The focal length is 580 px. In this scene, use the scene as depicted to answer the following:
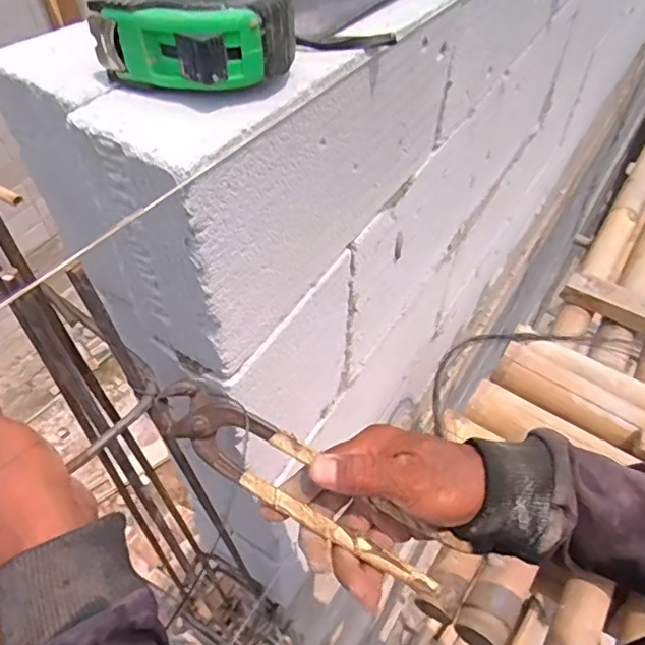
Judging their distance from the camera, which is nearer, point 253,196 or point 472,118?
point 253,196

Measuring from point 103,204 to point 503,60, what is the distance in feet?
1.533

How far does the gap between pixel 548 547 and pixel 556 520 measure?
0.018 m

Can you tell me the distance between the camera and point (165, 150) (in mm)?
251

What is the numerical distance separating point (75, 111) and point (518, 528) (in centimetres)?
32.7

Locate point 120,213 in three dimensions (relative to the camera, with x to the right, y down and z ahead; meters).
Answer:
(-0.104, -0.056, 0.296)

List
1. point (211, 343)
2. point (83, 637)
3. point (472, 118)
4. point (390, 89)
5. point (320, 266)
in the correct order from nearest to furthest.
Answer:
point (83, 637) → point (211, 343) → point (390, 89) → point (320, 266) → point (472, 118)

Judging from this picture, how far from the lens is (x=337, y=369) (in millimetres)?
557

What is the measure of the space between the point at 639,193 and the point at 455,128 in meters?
0.846

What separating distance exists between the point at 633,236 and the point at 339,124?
41.13 inches

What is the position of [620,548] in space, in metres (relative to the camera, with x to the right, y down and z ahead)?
(0.174, 0.132, 0.336)

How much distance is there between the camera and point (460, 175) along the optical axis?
2.131 feet

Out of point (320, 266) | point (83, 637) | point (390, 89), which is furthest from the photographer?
point (320, 266)

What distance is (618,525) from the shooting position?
33.4cm

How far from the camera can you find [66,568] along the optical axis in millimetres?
268

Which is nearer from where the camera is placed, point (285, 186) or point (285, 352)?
point (285, 186)

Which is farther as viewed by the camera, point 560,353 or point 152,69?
point 560,353

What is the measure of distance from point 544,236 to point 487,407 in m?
1.091

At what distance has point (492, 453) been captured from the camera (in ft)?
1.125

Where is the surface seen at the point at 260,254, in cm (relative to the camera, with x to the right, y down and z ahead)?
(-3.6, -3.9, 33.4)

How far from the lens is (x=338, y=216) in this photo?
40.6cm

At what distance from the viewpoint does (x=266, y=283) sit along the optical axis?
35.5 centimetres

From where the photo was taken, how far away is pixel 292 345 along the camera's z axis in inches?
17.30
